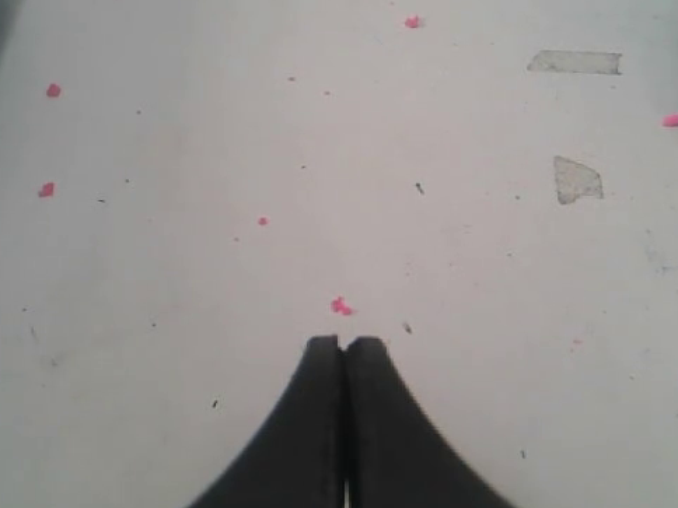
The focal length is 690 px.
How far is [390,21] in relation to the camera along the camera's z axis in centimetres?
38.7

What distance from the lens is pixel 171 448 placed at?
0.23m

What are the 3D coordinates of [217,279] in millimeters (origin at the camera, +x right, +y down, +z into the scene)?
(-47, 10, 267)

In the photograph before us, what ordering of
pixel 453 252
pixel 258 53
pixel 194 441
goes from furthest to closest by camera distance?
pixel 258 53 → pixel 453 252 → pixel 194 441

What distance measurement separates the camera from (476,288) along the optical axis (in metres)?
0.27

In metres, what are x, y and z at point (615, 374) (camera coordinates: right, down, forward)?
(0.096, 0.041, 0.244)

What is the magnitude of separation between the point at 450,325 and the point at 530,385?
34mm

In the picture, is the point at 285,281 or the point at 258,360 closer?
the point at 258,360

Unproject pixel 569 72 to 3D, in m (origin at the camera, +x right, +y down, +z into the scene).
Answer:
(0.121, -0.095, 0.357)

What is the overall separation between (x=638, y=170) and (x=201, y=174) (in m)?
0.20

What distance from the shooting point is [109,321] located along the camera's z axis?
0.26 m

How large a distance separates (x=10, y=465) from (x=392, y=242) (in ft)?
0.51

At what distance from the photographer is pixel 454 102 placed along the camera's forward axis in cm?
33.9

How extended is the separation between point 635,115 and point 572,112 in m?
0.03

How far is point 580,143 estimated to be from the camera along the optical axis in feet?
1.05

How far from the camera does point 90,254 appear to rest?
0.28 metres

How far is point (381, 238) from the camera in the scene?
0.923ft

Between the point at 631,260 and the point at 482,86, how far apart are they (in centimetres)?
12.2

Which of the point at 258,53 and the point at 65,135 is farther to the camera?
the point at 258,53

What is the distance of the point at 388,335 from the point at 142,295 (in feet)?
0.31

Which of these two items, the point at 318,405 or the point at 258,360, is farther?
the point at 258,360

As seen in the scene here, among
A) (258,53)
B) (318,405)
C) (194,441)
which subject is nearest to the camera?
(318,405)

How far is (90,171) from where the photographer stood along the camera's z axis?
11.95 inches
